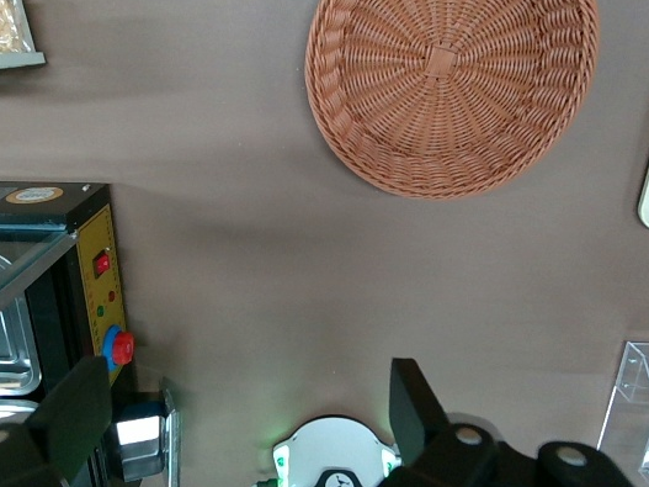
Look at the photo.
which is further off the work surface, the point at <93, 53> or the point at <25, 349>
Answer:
the point at <25, 349>
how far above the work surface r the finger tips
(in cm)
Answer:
around 43.9 cm
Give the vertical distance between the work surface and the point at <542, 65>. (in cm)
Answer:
around 2.0 cm
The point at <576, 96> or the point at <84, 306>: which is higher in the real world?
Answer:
the point at <84, 306>
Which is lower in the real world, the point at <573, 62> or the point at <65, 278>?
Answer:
the point at <573, 62>
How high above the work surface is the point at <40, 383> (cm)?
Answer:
around 11.3 cm
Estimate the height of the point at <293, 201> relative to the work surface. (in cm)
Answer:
around 0.0 cm
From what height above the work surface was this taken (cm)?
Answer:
around 57.3 cm
